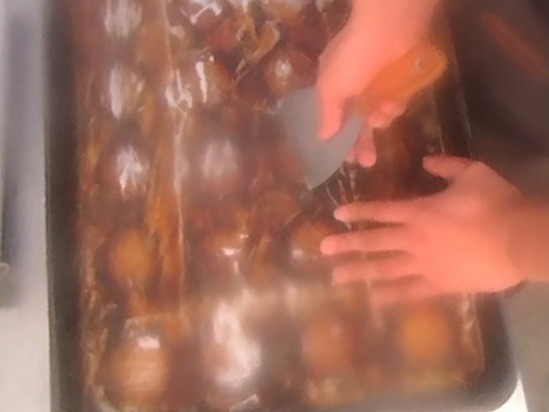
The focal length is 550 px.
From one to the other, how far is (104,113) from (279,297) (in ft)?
0.890

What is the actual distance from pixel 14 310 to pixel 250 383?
25.0 centimetres

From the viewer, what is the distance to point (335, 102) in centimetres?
48.5

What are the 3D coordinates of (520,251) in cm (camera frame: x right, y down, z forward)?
(20.2, 3.7, 44.6)

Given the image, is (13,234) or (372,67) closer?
(372,67)

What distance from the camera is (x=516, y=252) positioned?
448mm

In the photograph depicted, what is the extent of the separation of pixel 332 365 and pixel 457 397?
0.381 ft

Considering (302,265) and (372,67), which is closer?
(372,67)

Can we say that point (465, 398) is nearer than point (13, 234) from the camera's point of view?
Yes

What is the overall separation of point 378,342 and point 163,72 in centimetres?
36.1

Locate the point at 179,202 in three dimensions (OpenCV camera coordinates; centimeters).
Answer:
(-9.8, -0.5, 56.8)

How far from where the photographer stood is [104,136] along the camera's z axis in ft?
1.904

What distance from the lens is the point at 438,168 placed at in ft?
1.718

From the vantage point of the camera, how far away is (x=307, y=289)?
546 millimetres

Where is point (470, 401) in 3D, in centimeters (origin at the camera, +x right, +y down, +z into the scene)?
(17.1, 16.8, 48.5)

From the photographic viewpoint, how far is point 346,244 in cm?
52.9

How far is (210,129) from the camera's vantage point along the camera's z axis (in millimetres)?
579

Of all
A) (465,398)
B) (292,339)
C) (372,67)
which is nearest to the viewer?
(372,67)

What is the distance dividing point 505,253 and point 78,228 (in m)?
0.402

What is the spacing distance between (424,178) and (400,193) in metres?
0.029

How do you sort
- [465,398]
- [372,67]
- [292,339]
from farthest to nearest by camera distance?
[292,339] → [465,398] → [372,67]

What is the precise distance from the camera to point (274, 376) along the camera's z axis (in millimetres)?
535

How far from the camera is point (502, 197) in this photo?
1.548ft
